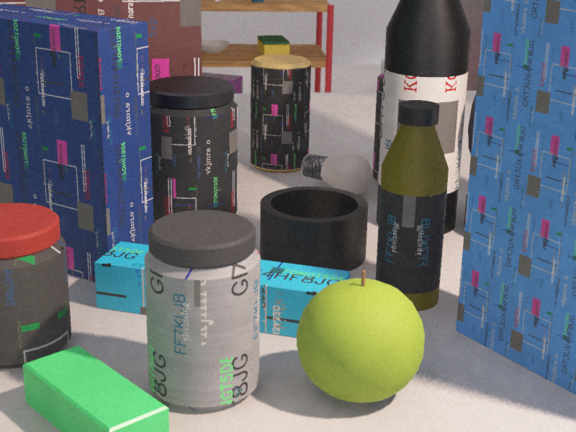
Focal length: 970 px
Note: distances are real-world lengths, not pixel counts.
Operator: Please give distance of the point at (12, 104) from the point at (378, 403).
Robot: The direct distance between the point at (12, 104) and the point at (378, 403) works out to 0.387 m.
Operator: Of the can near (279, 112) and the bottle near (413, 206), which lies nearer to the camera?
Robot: When the can near (279, 112) and the bottle near (413, 206) are compared by distance to the camera, the closer is the bottle.
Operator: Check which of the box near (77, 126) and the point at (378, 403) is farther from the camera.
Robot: Looking at the box near (77, 126) and the point at (378, 403), the one further back is the box near (77, 126).
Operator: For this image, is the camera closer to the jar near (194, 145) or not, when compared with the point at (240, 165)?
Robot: Yes
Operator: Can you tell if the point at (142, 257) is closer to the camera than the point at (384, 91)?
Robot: Yes
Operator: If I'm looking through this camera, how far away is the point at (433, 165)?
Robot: The distance between the lens and the point at (433, 165) is 0.720 m.
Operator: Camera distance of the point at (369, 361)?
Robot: In camera coordinates, the point at (369, 361) has a depth of 0.586 m.
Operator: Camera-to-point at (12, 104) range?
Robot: Relative to the camera, the point at (12, 104) sits at a depth of 0.787 m.
